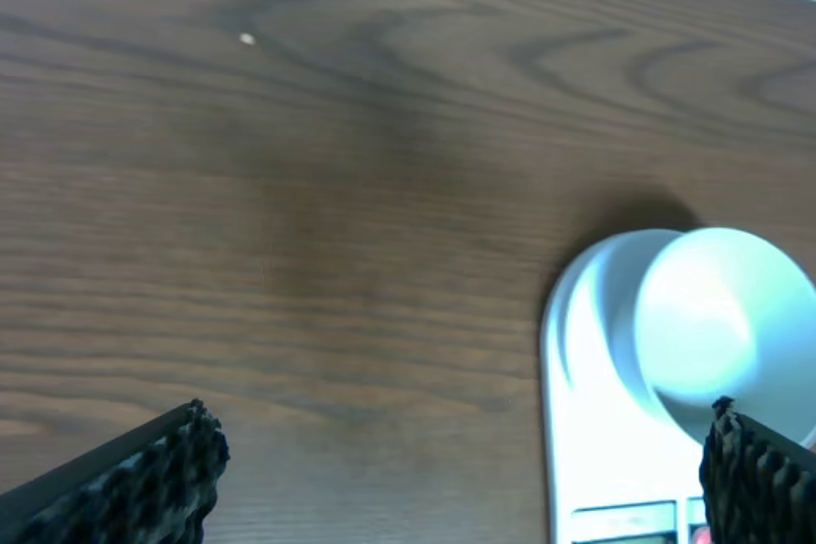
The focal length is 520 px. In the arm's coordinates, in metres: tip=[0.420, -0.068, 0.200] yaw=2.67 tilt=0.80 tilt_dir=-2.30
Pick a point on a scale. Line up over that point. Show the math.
Scale: at (623, 456)
Going straight down, the gripper lands at: (372, 429)
Offset right in the image ≈ 0.140 m
Offset up in the image ≈ -0.014 m
Image right, in the arm's axes = (cos(yaw), sin(yaw)) = (cos(2.67), sin(2.67)) = (-0.891, 0.454)
Image up, in the arm's axes = (-sin(yaw), cos(yaw)) = (-0.454, -0.891)
Move = offset right * image right + offset up * image up = 0.140 * (-0.891, 0.454) + (-0.014) * (-0.454, -0.891) = (-0.118, 0.076) m
New position = tip + move = (0.420, -0.068) + (-0.118, 0.076) = (0.302, 0.008) m
Distance to move = sqrt((-0.118)^2 + 0.076^2) = 0.140 m
Already lined up (within 0.02 m)? 0.140 >= 0.02, so no
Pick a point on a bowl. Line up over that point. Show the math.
Bowl: at (721, 324)
Going straight down, the gripper lands at: (372, 429)
Offset right in the image ≈ 0.200 m
Offset up in the image ≈ 0.061 m
Image right, in the arm's axes = (cos(yaw), sin(yaw)) = (cos(2.67), sin(2.67)) = (-0.891, 0.454)
Image up, in the arm's axes = (-sin(yaw), cos(yaw)) = (-0.454, -0.891)
Move = offset right * image right + offset up * image up = 0.200 * (-0.891, 0.454) + 0.061 * (-0.454, -0.891) = (-0.206, 0.036) m
New position = tip + move = (0.420, -0.068) + (-0.206, 0.036) = (0.214, -0.032) m
Distance to move = sqrt((-0.206)^2 + 0.036^2) = 0.209 m
Already lined up (within 0.02 m)? 0.209 >= 0.02, so no
